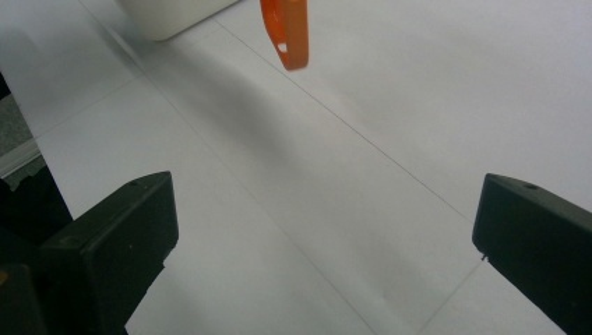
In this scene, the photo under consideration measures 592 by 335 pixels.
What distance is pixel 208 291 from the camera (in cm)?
18.8

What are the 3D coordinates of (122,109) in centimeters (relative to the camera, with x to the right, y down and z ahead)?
(-15.4, -5.1, 26.9)

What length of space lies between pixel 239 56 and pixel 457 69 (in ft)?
0.638

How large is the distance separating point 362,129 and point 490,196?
0.154 meters

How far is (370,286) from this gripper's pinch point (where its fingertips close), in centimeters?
10.1

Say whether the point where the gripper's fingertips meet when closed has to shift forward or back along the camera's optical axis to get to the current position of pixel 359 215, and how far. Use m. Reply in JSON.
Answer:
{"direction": "forward", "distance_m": 0.090}

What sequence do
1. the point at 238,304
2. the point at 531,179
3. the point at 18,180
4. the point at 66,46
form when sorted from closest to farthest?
the point at 238,304 < the point at 531,179 < the point at 66,46 < the point at 18,180

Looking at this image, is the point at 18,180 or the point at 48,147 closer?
the point at 48,147

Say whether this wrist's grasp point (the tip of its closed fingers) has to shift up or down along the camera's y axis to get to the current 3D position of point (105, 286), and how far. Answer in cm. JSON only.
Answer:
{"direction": "down", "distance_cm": 1.7}

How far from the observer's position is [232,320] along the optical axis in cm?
17.9

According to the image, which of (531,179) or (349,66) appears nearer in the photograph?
(531,179)

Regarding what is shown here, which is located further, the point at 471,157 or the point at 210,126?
the point at 210,126

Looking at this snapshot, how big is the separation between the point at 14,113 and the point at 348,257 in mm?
1447

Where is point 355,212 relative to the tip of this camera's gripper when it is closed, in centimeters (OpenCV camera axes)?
(3.1, 2.4, 9.1)

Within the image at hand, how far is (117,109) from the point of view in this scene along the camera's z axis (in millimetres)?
270

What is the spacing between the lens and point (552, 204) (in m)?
0.072

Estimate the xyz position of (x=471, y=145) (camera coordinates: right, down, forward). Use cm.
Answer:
(12.8, -1.5, 22.0)

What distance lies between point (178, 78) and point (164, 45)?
54 mm

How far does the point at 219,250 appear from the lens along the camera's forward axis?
0.656 feet

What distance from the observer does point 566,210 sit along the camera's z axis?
0.229ft

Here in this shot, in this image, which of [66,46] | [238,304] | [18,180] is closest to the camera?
[238,304]

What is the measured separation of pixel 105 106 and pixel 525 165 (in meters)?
0.341

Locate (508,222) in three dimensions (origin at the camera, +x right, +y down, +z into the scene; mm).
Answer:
(57, 15, 81)

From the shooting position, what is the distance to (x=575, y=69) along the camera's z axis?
245mm

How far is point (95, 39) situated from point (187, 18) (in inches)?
4.22

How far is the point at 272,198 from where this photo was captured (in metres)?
0.214

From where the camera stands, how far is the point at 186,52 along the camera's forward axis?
29.8 centimetres
